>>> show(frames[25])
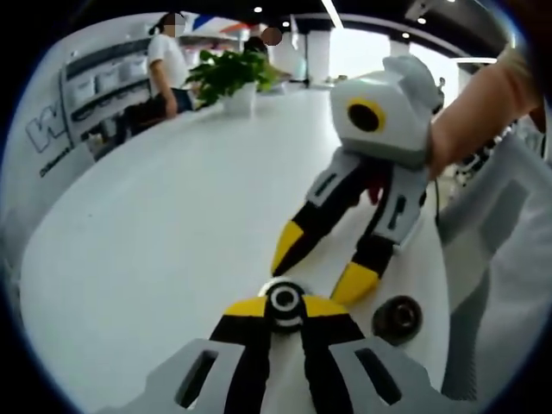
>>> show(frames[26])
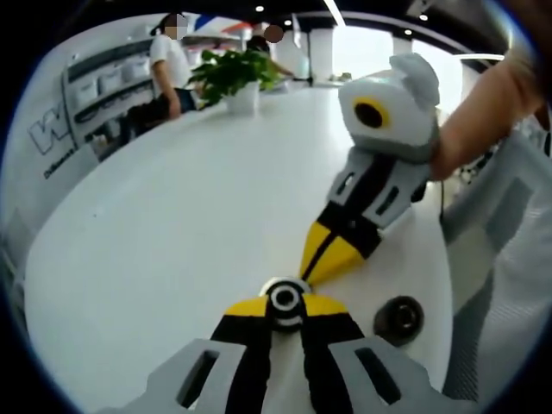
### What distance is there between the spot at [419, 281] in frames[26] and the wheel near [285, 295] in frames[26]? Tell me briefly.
About 13.2 centimetres apart.

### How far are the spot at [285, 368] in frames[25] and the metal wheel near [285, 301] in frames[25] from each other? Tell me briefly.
It's about 5.5 centimetres.

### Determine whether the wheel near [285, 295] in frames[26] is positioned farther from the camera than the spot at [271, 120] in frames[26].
nope

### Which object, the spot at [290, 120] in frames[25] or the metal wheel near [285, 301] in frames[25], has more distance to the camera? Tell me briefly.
The spot at [290, 120] in frames[25] lies farther out.

